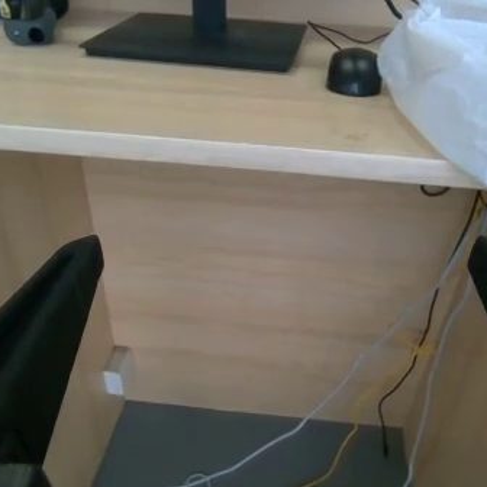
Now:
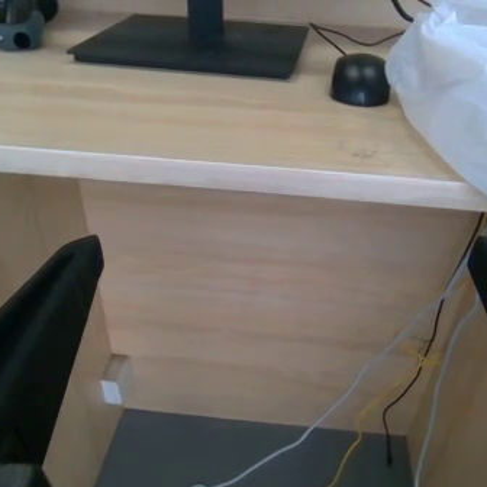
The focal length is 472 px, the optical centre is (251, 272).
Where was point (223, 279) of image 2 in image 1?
[224, 270]
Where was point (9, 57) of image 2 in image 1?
[24, 51]
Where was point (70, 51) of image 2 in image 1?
[81, 45]
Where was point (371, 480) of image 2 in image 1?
[367, 469]
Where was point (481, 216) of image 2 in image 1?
[474, 205]
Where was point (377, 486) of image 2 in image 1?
[373, 475]
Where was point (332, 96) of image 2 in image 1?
[328, 87]
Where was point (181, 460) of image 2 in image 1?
[181, 449]
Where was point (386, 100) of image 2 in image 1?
[378, 91]
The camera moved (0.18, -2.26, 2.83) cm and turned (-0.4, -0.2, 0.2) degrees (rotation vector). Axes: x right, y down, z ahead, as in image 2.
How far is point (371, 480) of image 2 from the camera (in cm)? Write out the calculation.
Same point in image 1: (367, 469)
Lens distortion: small
Without the rotation = (367, 469) rotated by (0.4, 0.2, -0.2) degrees = (369, 465)
Disparity in y = 465 - 480 = -15 px
Pixels from centre = 465 - 272 = 193 px
Depth = (focal length * move down - pixels from centre * move ahead) / disparity = (472 * (-2.26) - 193 * 2.83) / (-15) = (-1066.72 - 546.19) / (-15) = -1612.91 / (-15) = 107.5 cm
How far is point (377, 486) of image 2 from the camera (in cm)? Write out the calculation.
Same point in image 1: (373, 475)
Lens distortion: small
Without the rotation = (373, 475) rotated by (0.4, 0.2, -0.2) degrees = (375, 471)
Disparity in y = 471 - 486 = -15 px
Pixels from centre = 471 - 272 = 199 px
Depth = (focal length * move down - pixels from centre * move ahead) / disparity = (472 * (-2.26) - 199 * 2.83) / (-15) = (-1066.72 - 563.17) / (-15) = -1629.89 / (-15) = 108.7 cm
